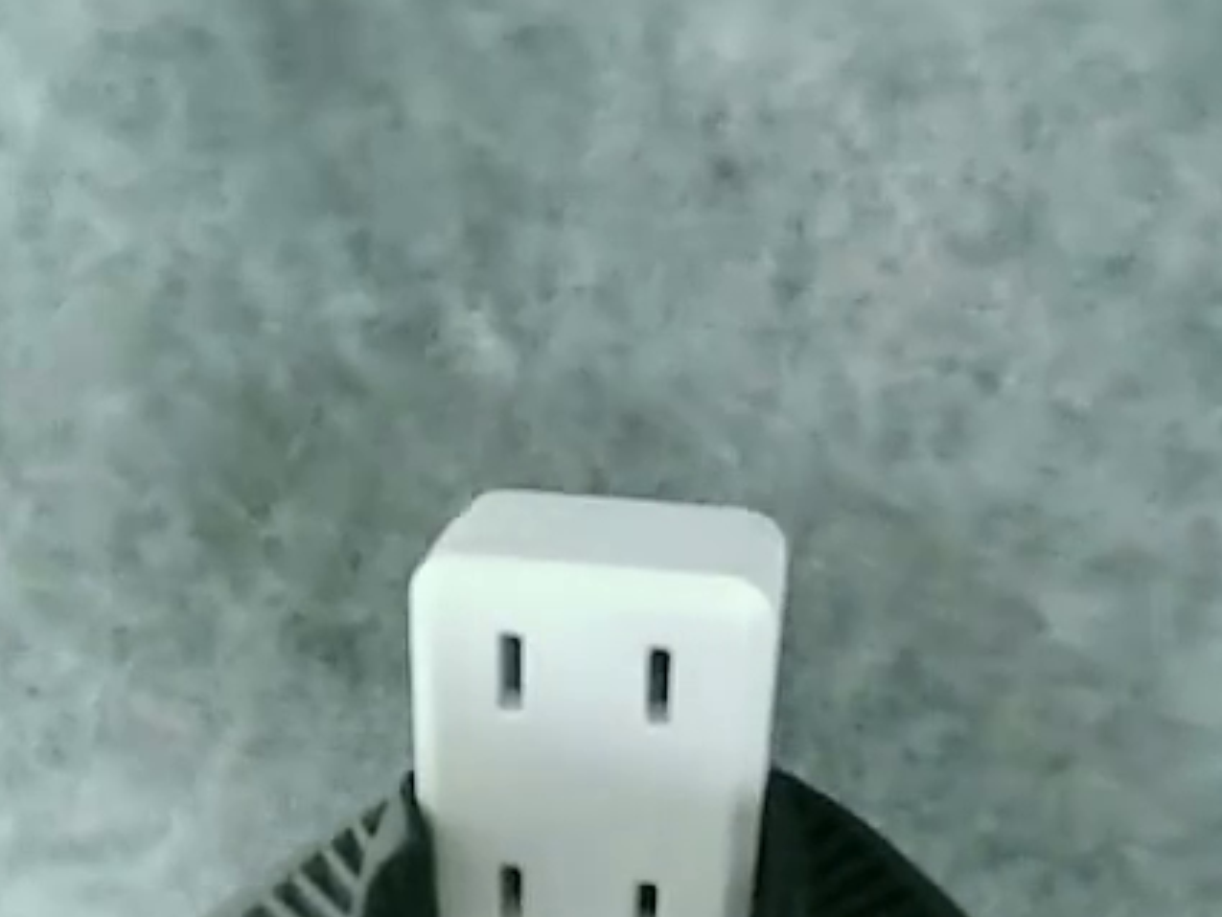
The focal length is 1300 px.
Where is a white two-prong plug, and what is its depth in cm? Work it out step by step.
Pixel: (593, 636)
Edge pixels: (416, 772), (760, 801)
Size in pixels = √((760 - 416)² + (801 - 772)²) = 345 px
Actual size ≈ 3.1 cm
Depth = focal length · actual size / size in pixels = 1300 · 3.1 / 345 = 11.7 cm
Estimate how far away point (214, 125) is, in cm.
12.0
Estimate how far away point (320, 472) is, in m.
0.132
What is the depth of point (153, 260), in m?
0.125
